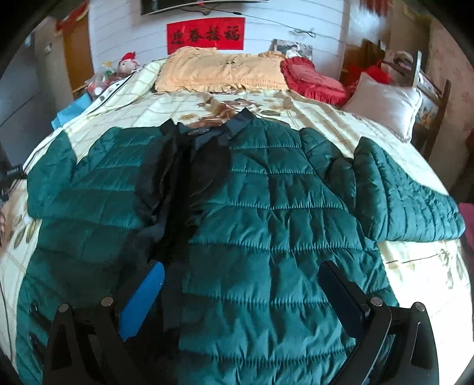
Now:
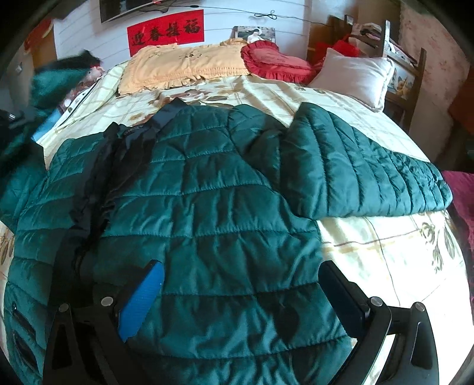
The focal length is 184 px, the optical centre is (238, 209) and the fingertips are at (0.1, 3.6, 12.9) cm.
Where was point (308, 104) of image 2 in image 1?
[368, 140]
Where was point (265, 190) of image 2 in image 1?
[347, 214]
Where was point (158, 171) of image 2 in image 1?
[243, 181]
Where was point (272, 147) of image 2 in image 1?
[350, 178]
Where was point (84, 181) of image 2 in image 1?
[150, 176]
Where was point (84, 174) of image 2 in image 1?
[148, 169]
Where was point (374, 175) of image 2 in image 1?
[412, 207]
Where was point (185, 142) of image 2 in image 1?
[265, 156]
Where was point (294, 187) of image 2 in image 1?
[367, 214]
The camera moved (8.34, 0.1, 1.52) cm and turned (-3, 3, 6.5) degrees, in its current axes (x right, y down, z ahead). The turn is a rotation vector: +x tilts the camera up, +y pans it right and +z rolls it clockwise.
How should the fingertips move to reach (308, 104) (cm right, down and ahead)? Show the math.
Same point in image 1: (368, 140)
Lens distortion: too large to triangulate
Estimated depth: about 20.7 cm
Right of the camera: about 9.5 cm
Down from the camera: about -14.4 cm
Offset = (right, down, depth) - fingertips = (9.5, -14.4, 20.7) - (0.1, 3.6, 12.9) = (9.4, -18.0, 7.8) cm
If I closed now, would that point be between the fingertips? no
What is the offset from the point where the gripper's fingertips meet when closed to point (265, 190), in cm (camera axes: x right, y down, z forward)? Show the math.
Same point in image 1: (347, 214)
Lens distortion: too large to triangulate
Estimated depth: about 16.5 cm
Right of the camera = (x - centre x) * depth / focal length = (265 - 238) * 16.5 / 184 = 2.4 cm
Down from the camera = (y - centre y) * depth / focal length = (190 - 209) * 16.5 / 184 = -1.7 cm
Offset = (right, down, depth) - fingertips = (2.4, -1.7, 16.5) - (0.1, 3.6, 12.9) = (2.3, -5.3, 3.6) cm
If I closed now, would that point be between the fingertips? no
